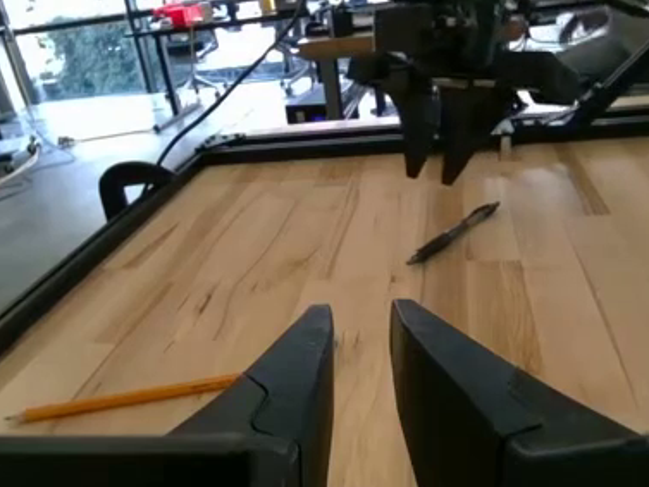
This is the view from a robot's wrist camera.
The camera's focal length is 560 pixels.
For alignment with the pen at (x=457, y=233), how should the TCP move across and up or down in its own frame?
12.5 cm to the right; 12.0 cm down
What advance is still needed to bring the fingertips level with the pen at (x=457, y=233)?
Approx. 38.1 cm
